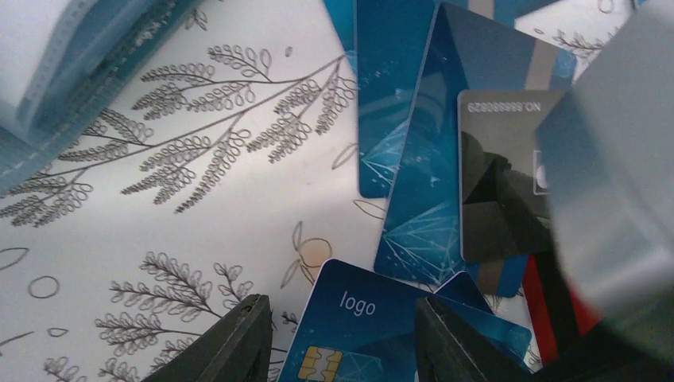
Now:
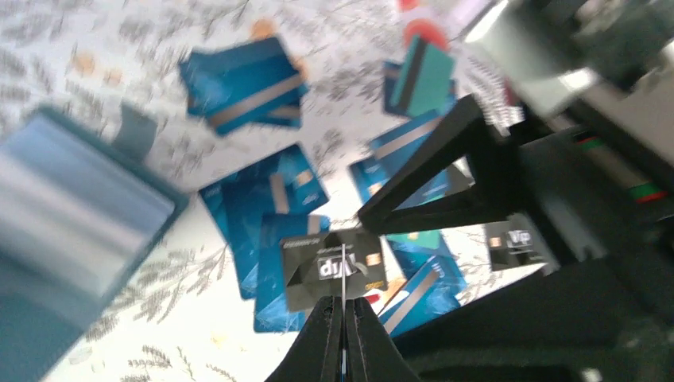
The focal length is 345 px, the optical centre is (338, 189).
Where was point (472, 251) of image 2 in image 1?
out of view
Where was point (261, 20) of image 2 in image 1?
out of view
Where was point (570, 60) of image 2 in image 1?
moved
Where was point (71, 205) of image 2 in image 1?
out of view
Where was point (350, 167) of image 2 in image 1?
out of view
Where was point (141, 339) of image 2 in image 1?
[143, 240]
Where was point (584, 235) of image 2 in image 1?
moved
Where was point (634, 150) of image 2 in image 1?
moved
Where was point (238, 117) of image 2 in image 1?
out of view
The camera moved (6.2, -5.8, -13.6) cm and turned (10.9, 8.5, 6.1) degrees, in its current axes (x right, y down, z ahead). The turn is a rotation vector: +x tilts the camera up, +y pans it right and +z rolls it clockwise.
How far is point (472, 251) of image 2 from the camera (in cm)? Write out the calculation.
Same point in image 1: out of view, so can't triangulate
Depth ≈ 32.2 cm
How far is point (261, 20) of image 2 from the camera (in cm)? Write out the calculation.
Same point in image 1: out of view, so can't triangulate
Depth ≈ 28.0 cm
